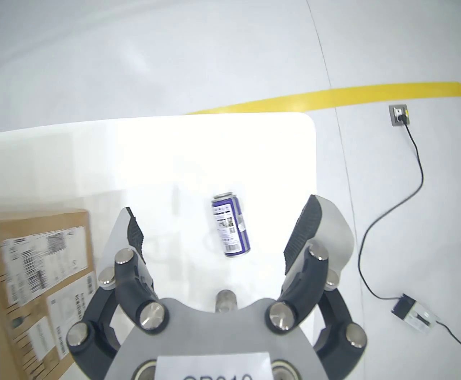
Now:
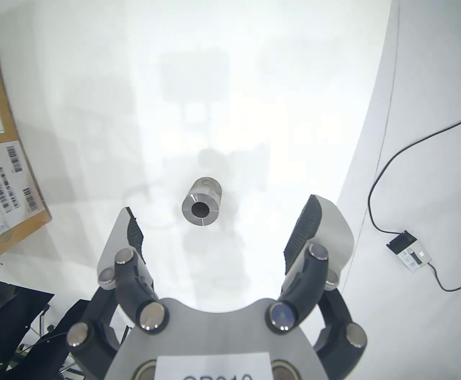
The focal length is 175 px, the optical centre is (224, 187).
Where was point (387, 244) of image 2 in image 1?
[392, 311]
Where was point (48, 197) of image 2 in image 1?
hidden
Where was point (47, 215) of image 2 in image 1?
hidden
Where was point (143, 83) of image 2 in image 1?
[186, 234]
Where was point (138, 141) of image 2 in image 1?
[179, 268]
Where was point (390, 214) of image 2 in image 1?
[383, 280]
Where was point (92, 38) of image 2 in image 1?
[157, 211]
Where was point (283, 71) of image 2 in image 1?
[266, 223]
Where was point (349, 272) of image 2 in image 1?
hidden
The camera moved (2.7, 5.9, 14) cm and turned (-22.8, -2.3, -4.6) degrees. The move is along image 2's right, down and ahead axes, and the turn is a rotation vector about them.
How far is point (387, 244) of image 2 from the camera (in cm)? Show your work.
Same point in image 1: (392, 311)
Lens distortion: too large to triangulate
Depth by eye: about 86.4 cm
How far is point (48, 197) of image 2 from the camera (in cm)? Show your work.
Same point in image 1: hidden, so can't triangulate
Depth by eye: about 23.4 cm
